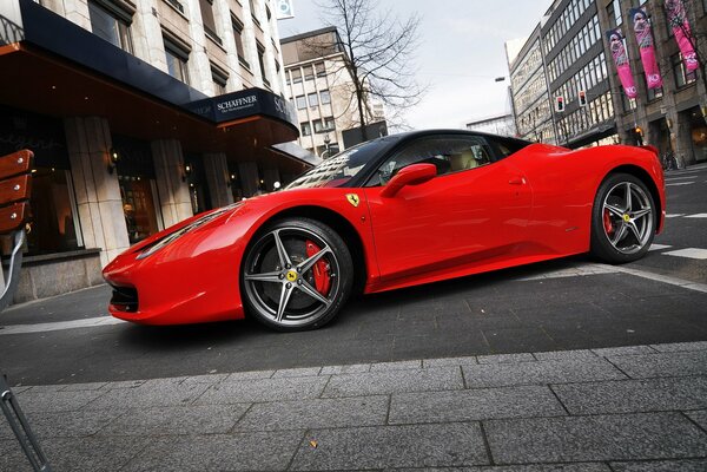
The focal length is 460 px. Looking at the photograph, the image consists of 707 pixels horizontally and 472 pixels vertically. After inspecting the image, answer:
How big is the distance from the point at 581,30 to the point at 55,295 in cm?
5010

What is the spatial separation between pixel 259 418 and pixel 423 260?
66.9 inches

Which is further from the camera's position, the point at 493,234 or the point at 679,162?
the point at 679,162

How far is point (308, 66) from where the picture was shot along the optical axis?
52.4 metres

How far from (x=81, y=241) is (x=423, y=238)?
9.42 meters

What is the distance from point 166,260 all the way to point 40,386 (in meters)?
0.98

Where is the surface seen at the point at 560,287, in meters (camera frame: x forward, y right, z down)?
(3.33, 1.51, 0.37)

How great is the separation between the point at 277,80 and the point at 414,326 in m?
26.3

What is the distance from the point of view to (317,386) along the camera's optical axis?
2.01 meters

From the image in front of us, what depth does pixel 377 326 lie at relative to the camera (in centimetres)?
291

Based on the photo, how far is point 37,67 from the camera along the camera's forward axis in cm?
666

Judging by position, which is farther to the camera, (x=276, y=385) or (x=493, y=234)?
(x=493, y=234)

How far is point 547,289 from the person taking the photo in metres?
3.32

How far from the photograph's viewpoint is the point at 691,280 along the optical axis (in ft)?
10.2

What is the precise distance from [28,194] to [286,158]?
20984 mm

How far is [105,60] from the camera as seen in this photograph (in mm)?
7492

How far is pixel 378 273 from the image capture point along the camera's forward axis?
9.92 ft

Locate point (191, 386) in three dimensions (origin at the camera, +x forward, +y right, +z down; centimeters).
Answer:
(222, -79, 73)

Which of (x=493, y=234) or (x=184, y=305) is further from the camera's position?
(x=493, y=234)

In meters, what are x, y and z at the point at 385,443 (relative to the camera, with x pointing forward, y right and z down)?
(1.44, 0.10, 0.65)

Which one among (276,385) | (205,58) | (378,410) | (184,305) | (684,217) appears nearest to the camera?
(378,410)

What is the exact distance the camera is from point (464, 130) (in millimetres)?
3705

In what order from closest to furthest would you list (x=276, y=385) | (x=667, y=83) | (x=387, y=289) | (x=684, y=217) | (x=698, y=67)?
(x=276, y=385) → (x=387, y=289) → (x=684, y=217) → (x=698, y=67) → (x=667, y=83)
